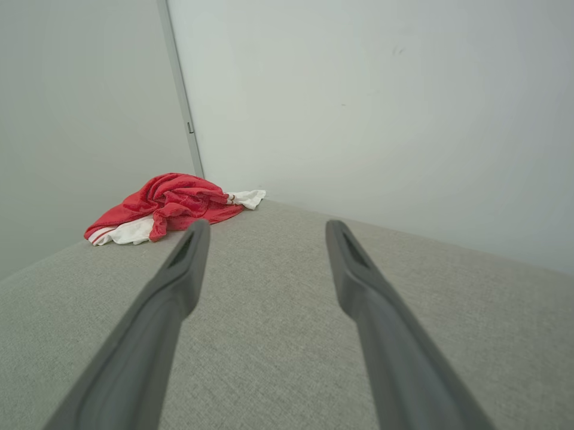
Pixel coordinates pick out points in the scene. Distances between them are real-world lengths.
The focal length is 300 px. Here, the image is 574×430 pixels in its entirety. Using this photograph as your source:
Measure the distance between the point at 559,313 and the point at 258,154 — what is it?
0.69 metres

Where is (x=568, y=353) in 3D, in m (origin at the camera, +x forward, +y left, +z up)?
(0.237, -0.225, -0.111)

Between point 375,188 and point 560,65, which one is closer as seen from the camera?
point 560,65

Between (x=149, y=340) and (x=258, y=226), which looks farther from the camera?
(x=258, y=226)

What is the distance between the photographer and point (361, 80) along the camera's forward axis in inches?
22.68

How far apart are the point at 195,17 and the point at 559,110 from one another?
2.712 ft

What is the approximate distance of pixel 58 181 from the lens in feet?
2.23

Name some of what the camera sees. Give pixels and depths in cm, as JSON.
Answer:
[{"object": "crumpled red jersey garment", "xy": [168, 205], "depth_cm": 45.5}, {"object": "thin grey strip", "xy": [185, 108], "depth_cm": 91.2}]

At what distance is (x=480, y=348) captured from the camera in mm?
246

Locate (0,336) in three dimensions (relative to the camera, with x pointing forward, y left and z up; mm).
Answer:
(298, 330, -142)

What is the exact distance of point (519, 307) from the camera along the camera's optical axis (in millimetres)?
288

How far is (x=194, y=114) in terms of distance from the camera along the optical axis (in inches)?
36.58

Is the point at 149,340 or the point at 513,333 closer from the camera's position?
the point at 149,340

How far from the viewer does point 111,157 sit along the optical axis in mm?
769

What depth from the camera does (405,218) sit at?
62.4 cm

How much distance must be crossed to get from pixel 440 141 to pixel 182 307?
0.56m

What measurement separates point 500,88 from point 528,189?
166mm

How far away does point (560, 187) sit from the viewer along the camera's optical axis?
0.46 metres
